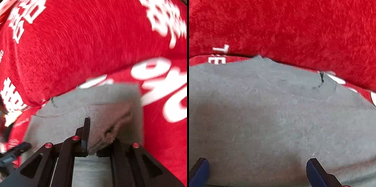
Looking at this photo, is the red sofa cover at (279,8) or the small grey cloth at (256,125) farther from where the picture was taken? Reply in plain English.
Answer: The red sofa cover lies farther out.
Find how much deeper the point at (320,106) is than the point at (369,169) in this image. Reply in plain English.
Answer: 2.5 inches.
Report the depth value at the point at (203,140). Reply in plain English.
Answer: I'd say 4.6 inches.
